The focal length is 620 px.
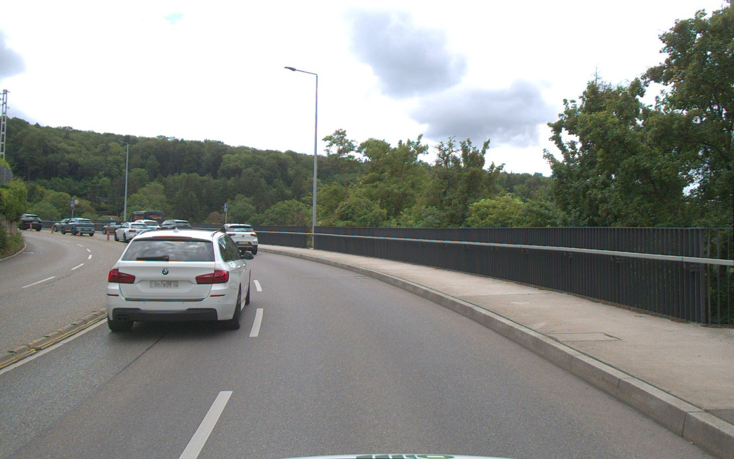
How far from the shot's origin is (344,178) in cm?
4786

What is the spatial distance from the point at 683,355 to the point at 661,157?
8.98 m

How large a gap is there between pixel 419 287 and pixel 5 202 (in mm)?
19501

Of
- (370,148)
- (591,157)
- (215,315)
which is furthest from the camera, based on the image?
(370,148)

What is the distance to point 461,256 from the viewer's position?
63.1 feet

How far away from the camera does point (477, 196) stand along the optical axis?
2709 cm

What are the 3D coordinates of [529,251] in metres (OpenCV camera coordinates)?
(3.73, 0.58, 14.67)

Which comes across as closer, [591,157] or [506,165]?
[591,157]

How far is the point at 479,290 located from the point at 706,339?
20.1 feet

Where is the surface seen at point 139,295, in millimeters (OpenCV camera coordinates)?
(-2892, 824, 7636)

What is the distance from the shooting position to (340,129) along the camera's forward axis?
4668cm

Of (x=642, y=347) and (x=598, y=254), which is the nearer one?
(x=642, y=347)

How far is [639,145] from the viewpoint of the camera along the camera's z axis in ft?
46.3

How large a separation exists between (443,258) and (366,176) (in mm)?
26577

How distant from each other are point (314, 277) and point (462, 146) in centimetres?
1134

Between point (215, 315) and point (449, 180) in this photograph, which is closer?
point (215, 315)

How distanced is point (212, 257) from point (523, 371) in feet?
13.7

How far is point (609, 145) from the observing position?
14978 millimetres

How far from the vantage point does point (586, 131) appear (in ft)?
48.6

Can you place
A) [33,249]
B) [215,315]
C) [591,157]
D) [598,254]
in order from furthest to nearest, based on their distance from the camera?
1. [33,249]
2. [591,157]
3. [598,254]
4. [215,315]

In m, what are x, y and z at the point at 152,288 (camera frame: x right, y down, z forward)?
(-2.77, 0.76, 7.75)

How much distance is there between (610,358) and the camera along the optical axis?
21.0 ft

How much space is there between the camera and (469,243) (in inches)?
713
